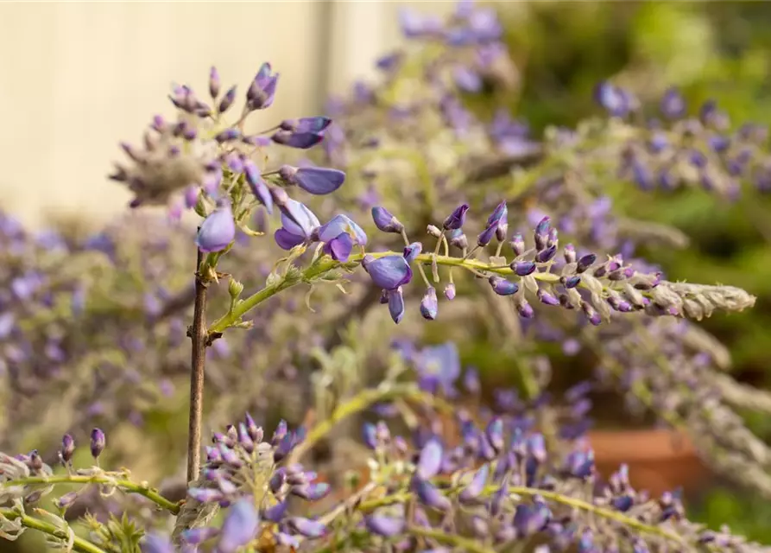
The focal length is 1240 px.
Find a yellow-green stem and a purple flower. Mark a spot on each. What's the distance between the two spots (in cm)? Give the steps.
Yellow-green stem: pixel (351, 264), depth ≈ 38.8 cm
Purple flower: pixel (313, 178), depth ≈ 39.4 cm
Offset in the image plane ≈ 3.0 cm
Depth offset = 39.4 − 38.8 = 0.6 cm
Distance = √(offset in the image plane² + depth offset²) = √(3.0² + 0.6²) = 3.1 cm
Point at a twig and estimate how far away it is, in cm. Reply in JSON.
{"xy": [196, 374], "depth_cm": 39.0}
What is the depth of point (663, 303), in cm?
39.6
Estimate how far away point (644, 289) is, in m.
0.403
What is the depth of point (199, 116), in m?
0.377
